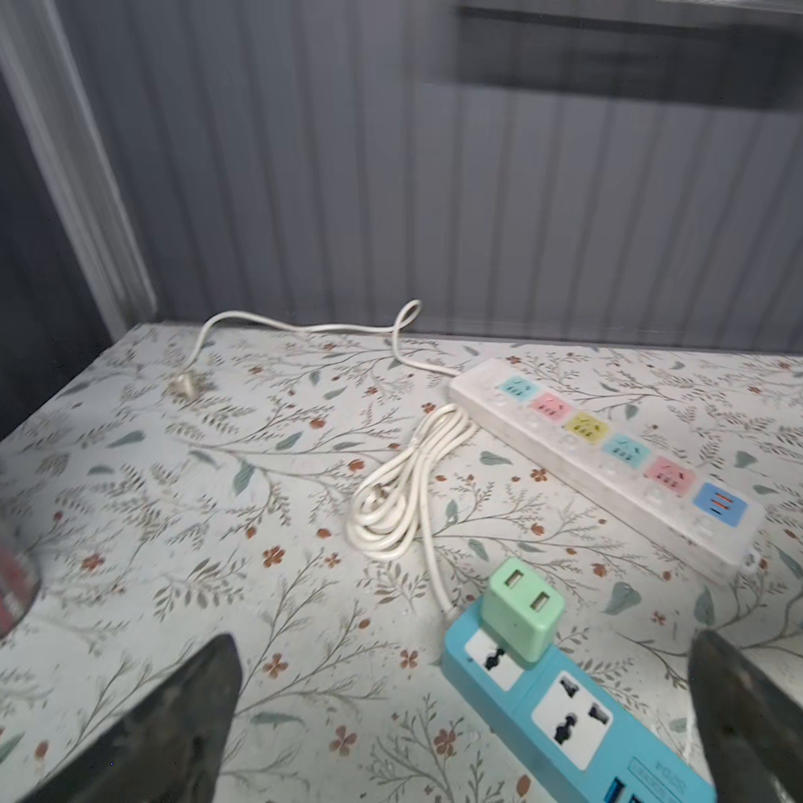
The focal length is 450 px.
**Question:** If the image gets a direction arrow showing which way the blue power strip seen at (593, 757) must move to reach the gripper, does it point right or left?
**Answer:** left

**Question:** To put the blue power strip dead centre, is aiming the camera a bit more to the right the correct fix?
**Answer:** yes

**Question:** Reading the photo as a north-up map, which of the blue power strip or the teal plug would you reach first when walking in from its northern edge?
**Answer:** the teal plug

